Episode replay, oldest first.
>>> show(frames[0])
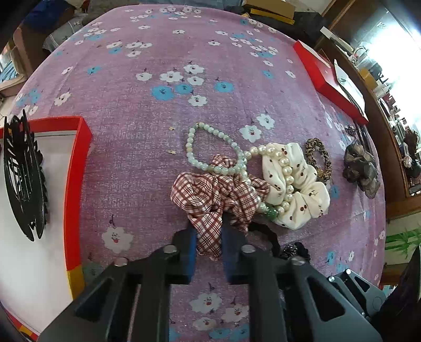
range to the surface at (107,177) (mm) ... 120
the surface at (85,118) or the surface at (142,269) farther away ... surface at (85,118)
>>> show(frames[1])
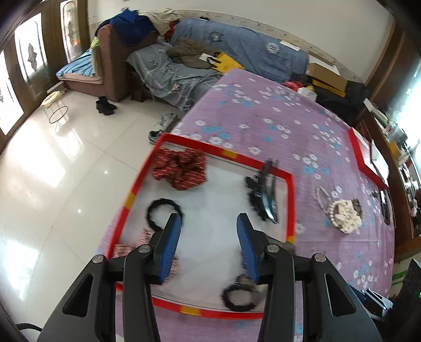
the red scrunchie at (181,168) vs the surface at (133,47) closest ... red scrunchie at (181,168)
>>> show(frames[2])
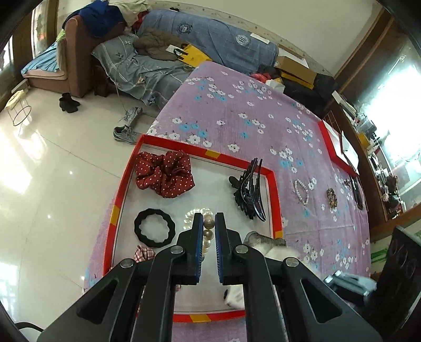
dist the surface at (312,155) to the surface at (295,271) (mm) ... 527
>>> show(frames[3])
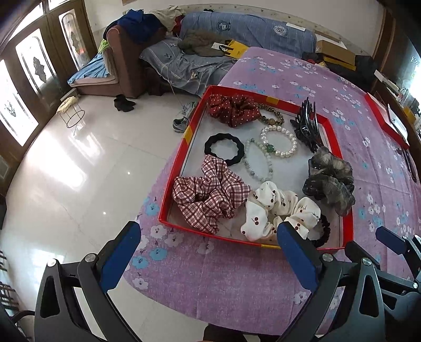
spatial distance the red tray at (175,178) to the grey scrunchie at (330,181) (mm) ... 185
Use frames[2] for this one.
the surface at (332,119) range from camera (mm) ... 1021
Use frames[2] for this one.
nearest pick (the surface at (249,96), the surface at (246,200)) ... surface at (246,200)
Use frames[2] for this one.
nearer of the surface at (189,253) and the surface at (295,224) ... surface at (189,253)
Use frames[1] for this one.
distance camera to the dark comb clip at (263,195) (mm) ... 247
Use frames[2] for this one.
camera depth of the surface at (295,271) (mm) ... 57
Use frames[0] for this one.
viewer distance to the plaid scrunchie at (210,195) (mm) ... 114
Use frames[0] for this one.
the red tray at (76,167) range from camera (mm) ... 99
